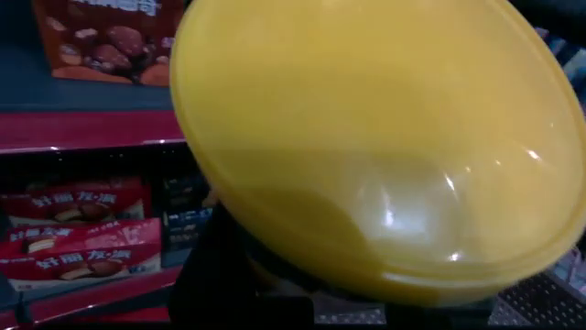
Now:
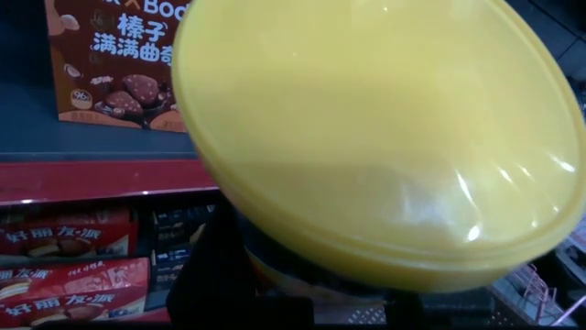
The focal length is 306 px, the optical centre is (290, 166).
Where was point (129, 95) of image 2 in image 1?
[115, 49]
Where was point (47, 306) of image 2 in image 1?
[72, 260]
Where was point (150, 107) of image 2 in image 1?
[138, 61]
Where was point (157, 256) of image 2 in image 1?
[169, 217]
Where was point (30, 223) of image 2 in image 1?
[52, 188]
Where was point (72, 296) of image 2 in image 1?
[92, 251]
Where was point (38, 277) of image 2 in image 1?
[62, 234]
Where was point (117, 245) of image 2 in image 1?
[133, 209]
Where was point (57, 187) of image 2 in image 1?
[54, 136]
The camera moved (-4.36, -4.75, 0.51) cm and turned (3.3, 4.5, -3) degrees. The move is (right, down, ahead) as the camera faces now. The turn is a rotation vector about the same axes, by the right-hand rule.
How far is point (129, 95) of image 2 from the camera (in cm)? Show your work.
Match in image 1: (115, 49)
Lens distortion: small
Corrected for the turn = (115, 49) rotated by (-3.3, -4.5, 3) degrees = (92, 54)
Shift in y = 54 - 95 = -41 px
Pixels from centre = 54 - 166 = -112 px
Depth = (focal length · move down - pixels from centre · move ahead) / shift = (306 · (-4.75) - (-112) · 0.51) / (-41) = (-1453.5 - (-57.12)) / (-41) = -1396.38 / (-41) = 34.1 cm
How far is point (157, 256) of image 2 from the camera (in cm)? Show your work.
Match in image 1: (169, 217)
Lens distortion: small
Corrected for the turn = (169, 217) rotated by (-3.3, -4.5, 3) degrees = (136, 230)
Shift in y = 230 - 256 = -26 px
Pixels from centre = 230 - 166 = 64 px
Depth = (focal length · move down - pixels from centre · move ahead) / shift = (306 · (-4.75) - 64 · 0.51) / (-26) = (-1453.5 - 32.64) / (-26) = -1486.14 / (-26) = 57.2 cm
